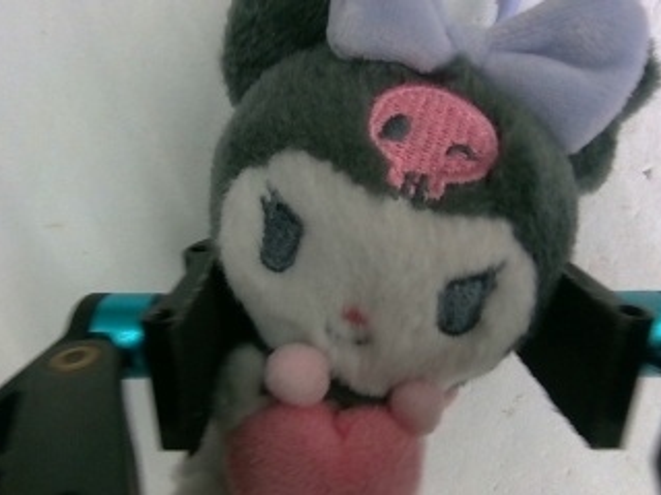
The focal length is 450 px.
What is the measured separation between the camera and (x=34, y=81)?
110 mm

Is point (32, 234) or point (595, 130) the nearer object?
point (595, 130)

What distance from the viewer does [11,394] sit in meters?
0.053

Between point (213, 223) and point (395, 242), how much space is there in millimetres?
28

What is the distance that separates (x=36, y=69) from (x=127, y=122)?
0.026 meters

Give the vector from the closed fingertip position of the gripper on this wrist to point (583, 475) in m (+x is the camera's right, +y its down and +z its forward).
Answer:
(0.060, 0.054, 0.006)

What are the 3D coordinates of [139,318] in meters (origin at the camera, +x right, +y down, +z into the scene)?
(-0.027, 0.010, 0.063)

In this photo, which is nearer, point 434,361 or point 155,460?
point 434,361

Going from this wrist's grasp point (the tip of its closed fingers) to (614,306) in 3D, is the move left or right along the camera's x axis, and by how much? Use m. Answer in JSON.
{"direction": "right", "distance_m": 0.035}

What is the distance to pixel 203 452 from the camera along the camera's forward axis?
2.65 inches

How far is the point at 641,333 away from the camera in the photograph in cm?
6.4

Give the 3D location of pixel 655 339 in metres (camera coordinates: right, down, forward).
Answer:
(0.048, 0.014, 0.066)

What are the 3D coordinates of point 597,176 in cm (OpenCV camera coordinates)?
(5.2, -1.4, 8.7)

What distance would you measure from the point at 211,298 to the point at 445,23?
0.175 feet

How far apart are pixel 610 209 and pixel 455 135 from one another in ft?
0.264

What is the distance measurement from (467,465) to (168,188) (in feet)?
0.346

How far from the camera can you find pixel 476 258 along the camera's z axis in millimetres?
56

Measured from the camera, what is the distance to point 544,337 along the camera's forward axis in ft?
0.279

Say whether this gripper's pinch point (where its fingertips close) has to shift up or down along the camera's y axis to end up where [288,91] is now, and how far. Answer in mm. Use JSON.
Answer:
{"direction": "up", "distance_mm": 27}

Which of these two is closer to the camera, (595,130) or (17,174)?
(595,130)

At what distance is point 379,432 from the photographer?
0.058m

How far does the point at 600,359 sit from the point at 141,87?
0.112m

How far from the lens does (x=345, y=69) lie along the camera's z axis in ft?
0.196

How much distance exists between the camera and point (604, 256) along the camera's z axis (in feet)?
0.380

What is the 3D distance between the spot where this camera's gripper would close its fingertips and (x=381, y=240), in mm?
58
